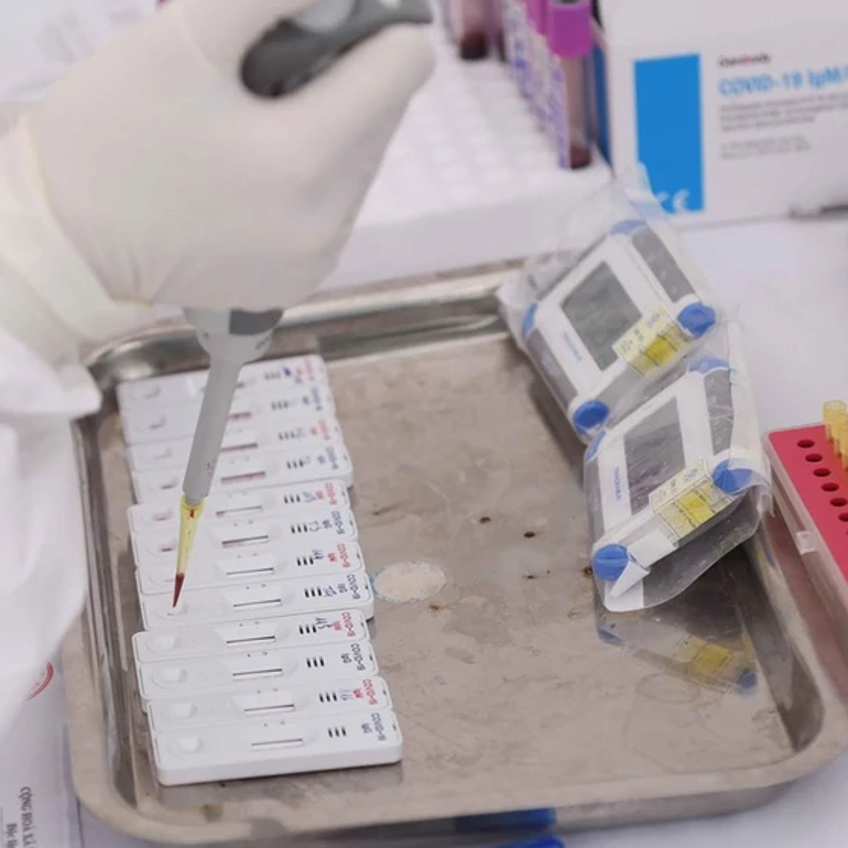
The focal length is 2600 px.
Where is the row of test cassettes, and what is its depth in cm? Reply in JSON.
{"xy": [254, 584], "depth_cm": 77.3}
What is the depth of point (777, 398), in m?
0.858
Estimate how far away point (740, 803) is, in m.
0.705
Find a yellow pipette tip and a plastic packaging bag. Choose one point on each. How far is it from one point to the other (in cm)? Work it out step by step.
Yellow pipette tip: at (186, 540), depth ≈ 75.9 cm
Plastic packaging bag: at (675, 477), depth ≈ 76.2 cm
Difference in the image plane ≈ 14.5 cm
Depth difference = 76.2 - 75.9 = 0.3 cm
Distance = √(difference in the image plane² + depth difference²) = √(14.5² + 0.3²) = 14.5 cm
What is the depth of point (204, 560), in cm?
78.6
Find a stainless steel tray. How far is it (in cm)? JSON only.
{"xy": [484, 636], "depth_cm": 76.3}
